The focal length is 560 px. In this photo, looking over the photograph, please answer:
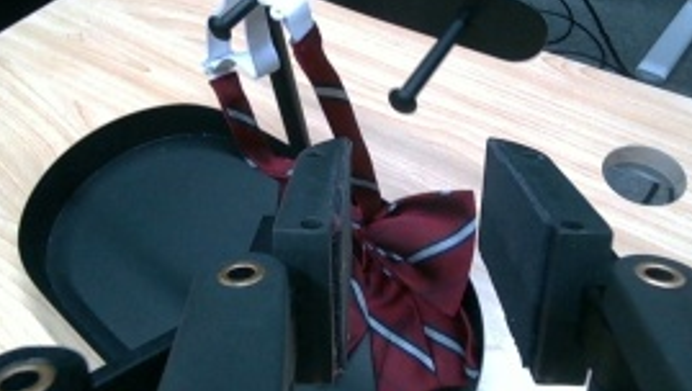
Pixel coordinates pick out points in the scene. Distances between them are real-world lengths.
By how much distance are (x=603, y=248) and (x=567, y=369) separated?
20 mm

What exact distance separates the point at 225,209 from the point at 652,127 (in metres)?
0.290

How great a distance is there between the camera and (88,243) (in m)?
0.360

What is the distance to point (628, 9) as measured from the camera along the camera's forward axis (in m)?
1.476

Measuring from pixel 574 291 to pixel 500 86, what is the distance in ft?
1.169

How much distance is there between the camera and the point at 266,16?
0.655 ft

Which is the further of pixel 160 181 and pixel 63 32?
pixel 63 32

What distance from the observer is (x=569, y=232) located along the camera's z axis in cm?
7.2

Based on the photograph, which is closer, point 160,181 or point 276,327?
point 276,327

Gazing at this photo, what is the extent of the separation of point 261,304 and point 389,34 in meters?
0.425

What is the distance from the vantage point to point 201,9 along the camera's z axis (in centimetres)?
52.0

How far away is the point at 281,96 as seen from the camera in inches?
11.13

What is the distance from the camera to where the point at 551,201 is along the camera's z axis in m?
0.079

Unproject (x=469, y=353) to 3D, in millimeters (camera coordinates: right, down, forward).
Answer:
(56, 71, 254)

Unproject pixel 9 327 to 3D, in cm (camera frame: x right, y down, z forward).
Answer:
(-19.2, 7.5, 33.1)

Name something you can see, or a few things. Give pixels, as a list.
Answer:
- bow tie (412, 284)

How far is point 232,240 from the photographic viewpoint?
348mm

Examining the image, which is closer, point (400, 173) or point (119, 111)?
point (400, 173)
